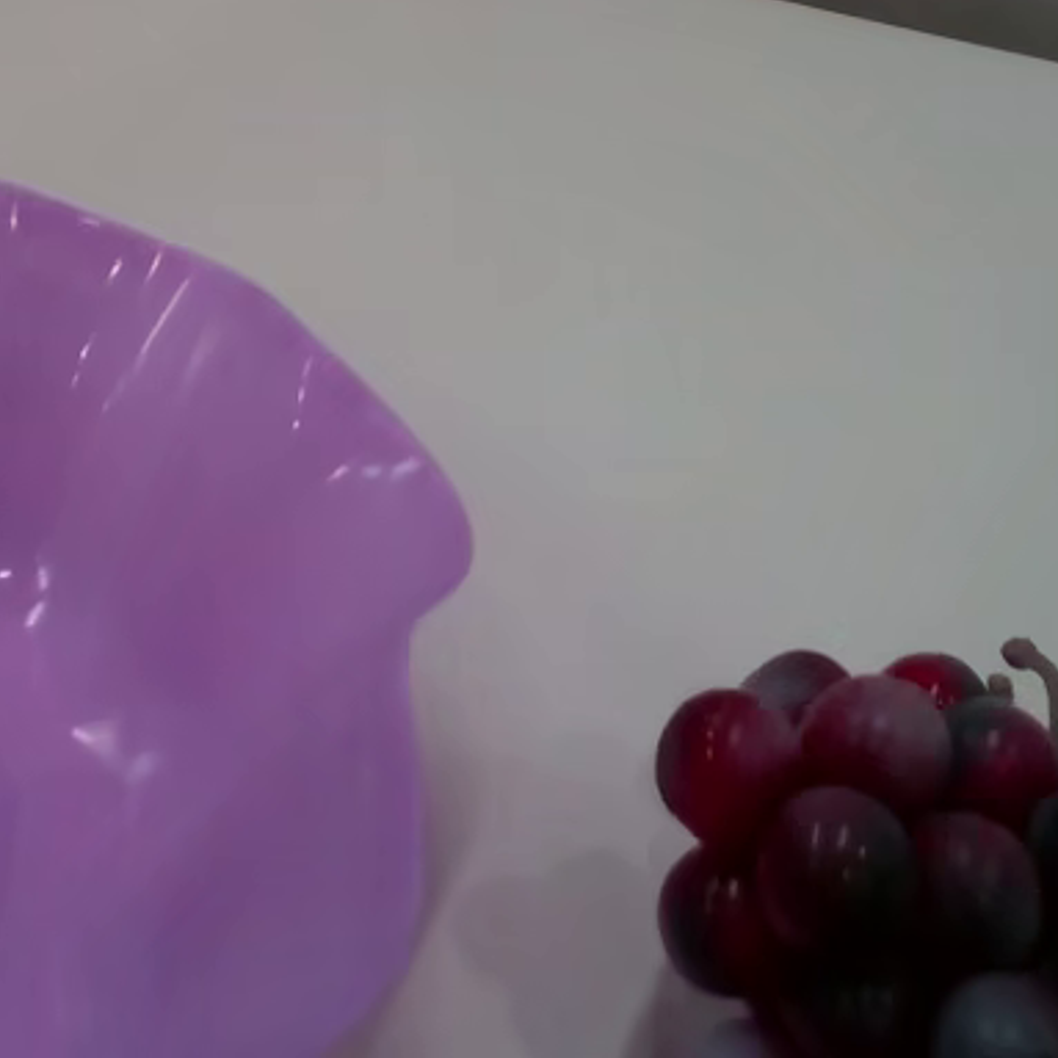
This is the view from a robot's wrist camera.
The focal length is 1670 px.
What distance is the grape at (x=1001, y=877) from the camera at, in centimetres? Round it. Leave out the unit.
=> 20
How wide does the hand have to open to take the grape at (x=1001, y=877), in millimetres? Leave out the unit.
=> 14
